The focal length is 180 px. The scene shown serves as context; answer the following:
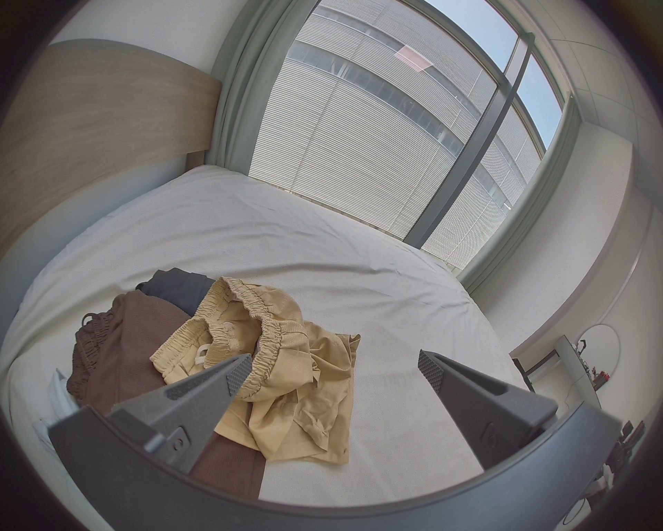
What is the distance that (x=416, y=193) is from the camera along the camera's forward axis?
1224 millimetres

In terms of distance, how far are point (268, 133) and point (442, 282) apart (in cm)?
141.0

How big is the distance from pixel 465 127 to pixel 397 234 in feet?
3.353

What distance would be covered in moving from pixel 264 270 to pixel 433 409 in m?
0.546

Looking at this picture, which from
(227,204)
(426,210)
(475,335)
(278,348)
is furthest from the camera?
(426,210)

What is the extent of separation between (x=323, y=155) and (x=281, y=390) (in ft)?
3.852

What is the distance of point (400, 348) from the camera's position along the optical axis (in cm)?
43.9

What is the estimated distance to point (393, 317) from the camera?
530 millimetres

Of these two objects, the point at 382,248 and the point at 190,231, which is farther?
the point at 382,248

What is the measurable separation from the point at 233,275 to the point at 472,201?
1.688 m

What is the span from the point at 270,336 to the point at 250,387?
63 mm

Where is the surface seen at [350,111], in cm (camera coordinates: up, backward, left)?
(92.3, -85.8, -11.6)

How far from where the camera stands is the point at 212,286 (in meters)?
0.270

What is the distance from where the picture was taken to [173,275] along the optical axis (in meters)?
0.251

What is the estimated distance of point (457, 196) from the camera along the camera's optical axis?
1115 millimetres

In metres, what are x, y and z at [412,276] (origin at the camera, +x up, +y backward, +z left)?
(-0.053, -0.856, -0.415)

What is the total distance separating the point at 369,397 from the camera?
0.301 m

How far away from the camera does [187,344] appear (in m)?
0.182

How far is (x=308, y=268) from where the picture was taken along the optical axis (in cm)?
52.3

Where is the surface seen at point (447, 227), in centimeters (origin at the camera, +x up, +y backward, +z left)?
(31.1, -130.3, -96.9)

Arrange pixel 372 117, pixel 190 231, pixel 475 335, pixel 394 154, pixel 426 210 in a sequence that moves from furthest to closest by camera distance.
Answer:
pixel 426 210 > pixel 394 154 > pixel 372 117 > pixel 475 335 > pixel 190 231

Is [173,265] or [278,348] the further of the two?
[173,265]

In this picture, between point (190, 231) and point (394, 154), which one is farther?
point (394, 154)
